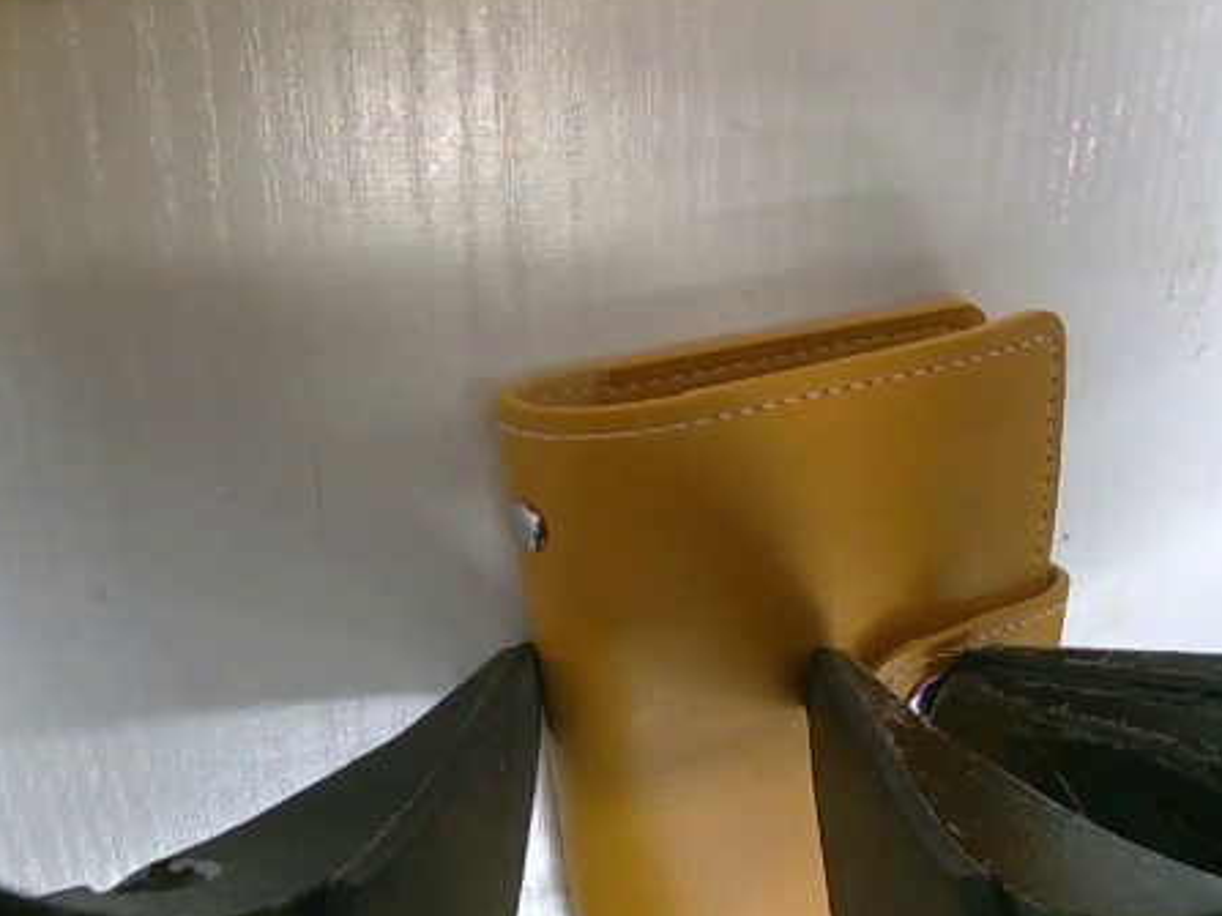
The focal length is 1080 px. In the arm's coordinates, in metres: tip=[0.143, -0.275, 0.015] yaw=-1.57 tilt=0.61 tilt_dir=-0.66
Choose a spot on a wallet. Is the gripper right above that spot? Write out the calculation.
Wallet: pixel (744, 504)
Spot straight below the gripper: (671, 671)
Error right in the picture ≈ 0.007 m
Error up in the picture ≈ 0.027 m
Picture right, in the arm's axes = (cos(yaw), sin(yaw)) = (cos(-1.57), sin(-1.57)) = (0.001, -1.000)
Picture up, in the arm's axes = (-sin(yaw), cos(yaw)) = (1.000, 0.001)
Move = error right * picture right + error up * picture up = 0.007 * (0.001, -1.000) + 0.027 * (1.000, 0.001) = (0.027, -0.007) m
New position = tip + move = (0.143, -0.275) + (0.027, -0.007) = (0.170, -0.282) m
Length of the move = sqrt(0.027^2 + (-0.007)^2) = 0.028 m
Lined up (within 0.02 m)? 0.028 >= 0.02, so no
